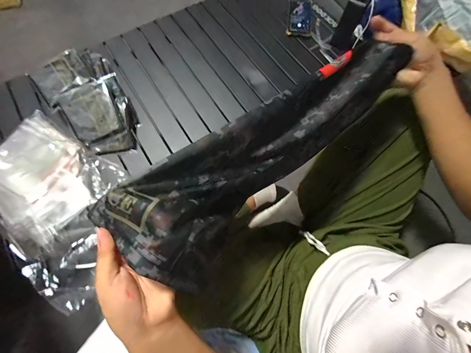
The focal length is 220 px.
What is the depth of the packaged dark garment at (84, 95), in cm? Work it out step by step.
Opposite edges: (59, 54), (124, 152)
Physical span ≈ 30.6 cm
Span in the image = √((124 − 59)² + (152 − 54)²) = 118 px
Depth = focal length × physical span ÷ span in the image = 220 × 30.6 ÷ 118 = 57.1 cm
